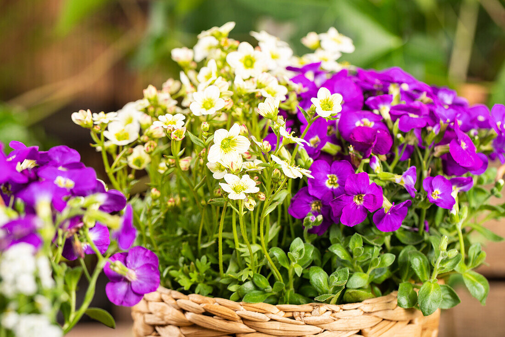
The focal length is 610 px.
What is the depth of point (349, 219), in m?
0.294
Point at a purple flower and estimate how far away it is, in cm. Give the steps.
Pixel: (131, 276)
Edge pixels: (111, 301), (151, 251)
Apparent span = √((151 - 111)² + (301 - 251)²) = 64 px
Physical span ≈ 2.9 cm
Distance = focal length · physical span / apparent span = 610 · 2.9 / 64 = 27.6 cm
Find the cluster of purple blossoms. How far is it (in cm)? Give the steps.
Pixel: (378, 140)
Edge pixels: (311, 156), (504, 127)
Apparent span = √((504 - 311)² + (156 - 127)²) = 195 px
Physical span ≈ 10.4 cm
Distance = focal length · physical span / apparent span = 610 · 10.4 / 195 = 32.5 cm
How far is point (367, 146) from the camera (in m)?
0.306
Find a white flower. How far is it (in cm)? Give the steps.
Pixel: (227, 145)
Edge pixels: (208, 160), (242, 135)
Apparent span = √((242 - 208)² + (160 - 135)²) = 42 px
Physical span ≈ 1.9 cm
Distance = focal length · physical span / apparent span = 610 · 1.9 / 42 = 27.6 cm
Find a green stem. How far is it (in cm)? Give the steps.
Pixel: (221, 237)
Edge pixels: (220, 274), (227, 199)
Apparent span = √((227 - 220)² + (274 - 199)²) = 75 px
Physical span ≈ 3.8 cm
Distance = focal length · physical span / apparent span = 610 · 3.8 / 75 = 30.9 cm
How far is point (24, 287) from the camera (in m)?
0.213
